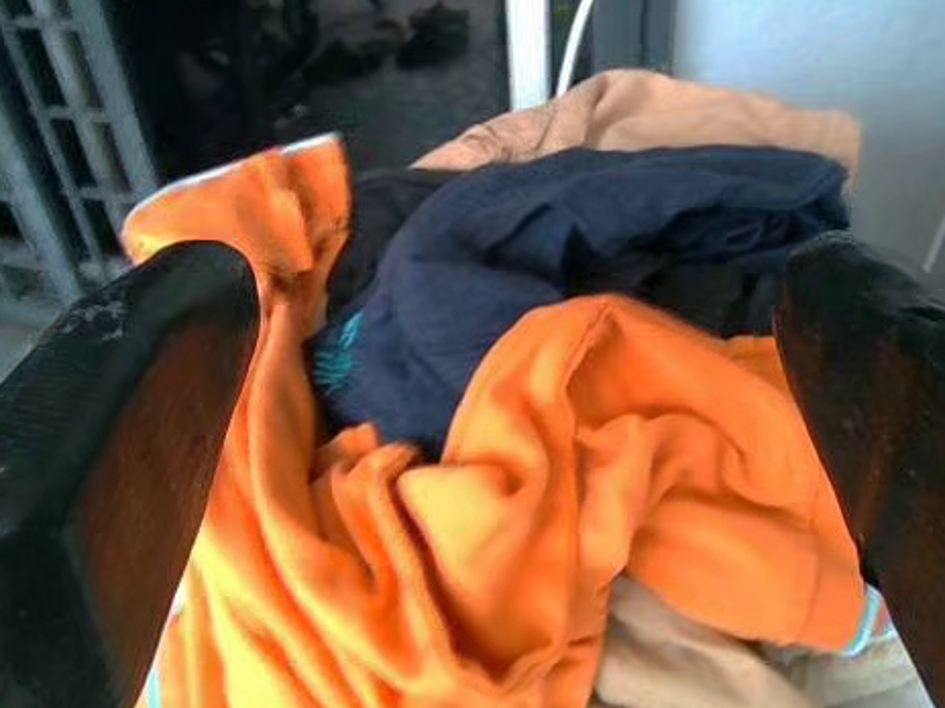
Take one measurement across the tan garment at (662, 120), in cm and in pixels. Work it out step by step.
Real size ≈ 20.1 cm
Opposite edges: (494, 119), (856, 123)
Size in pixels = √((856 - 494)² + (123 - 119)²) = 362 px
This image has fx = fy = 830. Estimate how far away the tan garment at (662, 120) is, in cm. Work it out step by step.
Depth = focal length · real size / size in pixels = 830 · 20.1 / 362 = 46.1 cm
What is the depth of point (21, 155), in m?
1.06
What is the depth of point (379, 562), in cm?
23.3
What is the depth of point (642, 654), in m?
0.24
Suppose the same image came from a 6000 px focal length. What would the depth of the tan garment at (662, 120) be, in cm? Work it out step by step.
Depth = focal length · real size / size in pixels = 6000 · 20.1 / 362 = 333.1 cm
